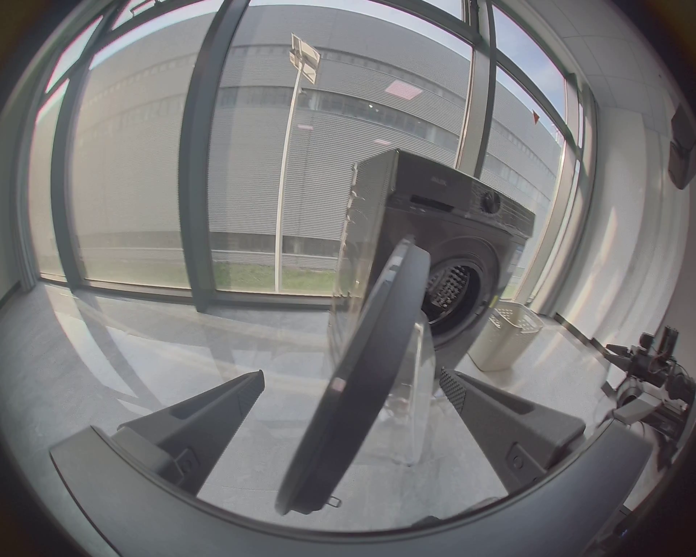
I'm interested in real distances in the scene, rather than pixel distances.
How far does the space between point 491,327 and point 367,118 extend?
4.097ft

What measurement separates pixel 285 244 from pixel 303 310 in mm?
417

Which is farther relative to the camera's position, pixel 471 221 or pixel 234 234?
pixel 234 234

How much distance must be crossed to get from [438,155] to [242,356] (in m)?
1.47

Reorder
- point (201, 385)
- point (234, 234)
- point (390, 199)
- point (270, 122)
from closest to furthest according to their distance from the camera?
point (390, 199)
point (201, 385)
point (270, 122)
point (234, 234)

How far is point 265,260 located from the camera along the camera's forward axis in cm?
101.2

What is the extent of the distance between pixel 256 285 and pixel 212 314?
0.31 metres

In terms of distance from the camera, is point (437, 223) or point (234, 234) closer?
point (437, 223)

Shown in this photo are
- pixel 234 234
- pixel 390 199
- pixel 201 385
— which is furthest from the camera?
pixel 234 234

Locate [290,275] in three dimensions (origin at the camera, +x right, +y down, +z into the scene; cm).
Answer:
(-33.6, -1.5, 108.4)

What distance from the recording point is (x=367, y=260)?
17.32 inches

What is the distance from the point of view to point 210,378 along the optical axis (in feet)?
1.99

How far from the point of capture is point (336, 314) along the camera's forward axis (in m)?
0.76

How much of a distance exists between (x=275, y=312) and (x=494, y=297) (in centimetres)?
109.3

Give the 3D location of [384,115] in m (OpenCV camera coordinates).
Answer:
(0.188, -0.826, 0.760)

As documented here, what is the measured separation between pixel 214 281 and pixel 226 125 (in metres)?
0.86

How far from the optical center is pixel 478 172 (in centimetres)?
84.5

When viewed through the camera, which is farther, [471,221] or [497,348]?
[497,348]

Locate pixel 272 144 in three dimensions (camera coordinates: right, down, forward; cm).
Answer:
(-35.9, -64.1, 75.4)

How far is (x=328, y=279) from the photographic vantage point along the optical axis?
1.14 meters

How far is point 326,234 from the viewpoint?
101.2 cm

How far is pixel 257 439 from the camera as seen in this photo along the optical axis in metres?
0.46

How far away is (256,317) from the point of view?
1.00m
